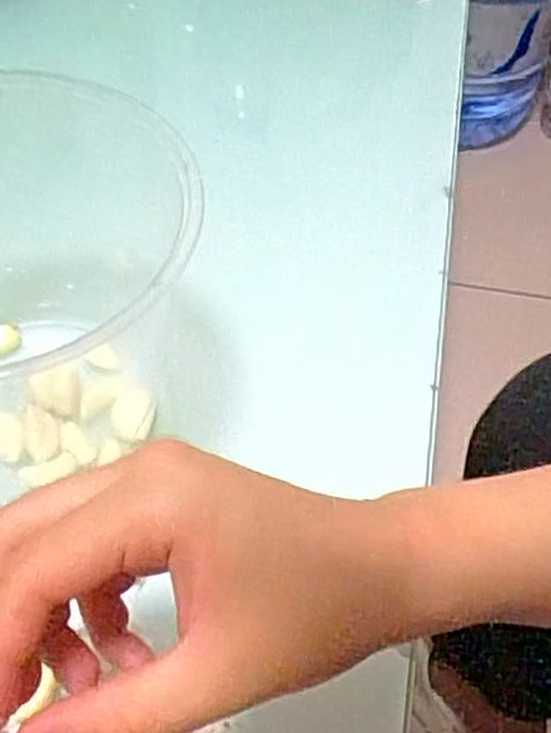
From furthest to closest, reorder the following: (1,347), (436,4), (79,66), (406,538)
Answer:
(79,66) > (436,4) > (1,347) > (406,538)

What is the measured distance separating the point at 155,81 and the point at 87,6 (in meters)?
0.101

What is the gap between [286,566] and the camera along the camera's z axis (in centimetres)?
20.3

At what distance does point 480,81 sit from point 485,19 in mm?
109

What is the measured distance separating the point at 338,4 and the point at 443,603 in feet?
2.015

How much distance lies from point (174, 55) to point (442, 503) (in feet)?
2.089

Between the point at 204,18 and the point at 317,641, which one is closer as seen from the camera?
the point at 317,641

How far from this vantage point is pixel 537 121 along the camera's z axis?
1.275m

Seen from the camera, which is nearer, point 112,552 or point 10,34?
point 112,552

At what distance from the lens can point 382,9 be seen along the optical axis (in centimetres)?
69.1

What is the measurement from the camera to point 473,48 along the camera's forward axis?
114.2cm

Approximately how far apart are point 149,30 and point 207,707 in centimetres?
67.5

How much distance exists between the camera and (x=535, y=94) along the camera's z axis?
4.027ft

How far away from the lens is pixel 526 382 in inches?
16.19

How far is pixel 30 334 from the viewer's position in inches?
16.22

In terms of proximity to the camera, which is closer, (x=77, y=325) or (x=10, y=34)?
(x=77, y=325)

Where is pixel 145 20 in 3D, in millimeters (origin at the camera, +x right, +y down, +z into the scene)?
(-118, -312, 720)

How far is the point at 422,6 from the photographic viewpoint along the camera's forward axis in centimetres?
67.5

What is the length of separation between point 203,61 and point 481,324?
527mm

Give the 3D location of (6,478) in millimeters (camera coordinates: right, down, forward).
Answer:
(-121, 51, 349)

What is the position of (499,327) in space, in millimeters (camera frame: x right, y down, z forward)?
(296, -52, 1092)

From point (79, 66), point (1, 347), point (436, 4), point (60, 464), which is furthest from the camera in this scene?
point (79, 66)

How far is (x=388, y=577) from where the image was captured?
216 mm
